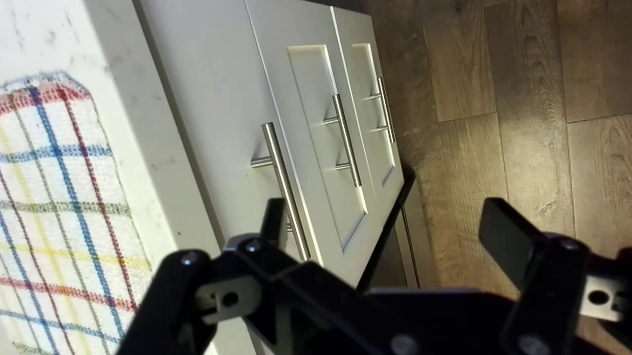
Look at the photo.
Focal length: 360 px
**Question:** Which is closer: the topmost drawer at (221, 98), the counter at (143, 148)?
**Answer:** The counter is nearer the lens.

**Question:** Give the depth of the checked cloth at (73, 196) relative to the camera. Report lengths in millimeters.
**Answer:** The depth is 284 mm.

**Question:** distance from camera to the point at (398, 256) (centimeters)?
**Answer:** Roughly 80.8 cm from the viewpoint.

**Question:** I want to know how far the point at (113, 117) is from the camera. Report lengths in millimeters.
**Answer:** Around 246 mm.

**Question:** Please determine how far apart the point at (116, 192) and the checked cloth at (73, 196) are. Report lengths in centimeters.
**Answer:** Just about 4.9 cm.

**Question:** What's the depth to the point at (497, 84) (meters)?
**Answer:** 0.967 m.

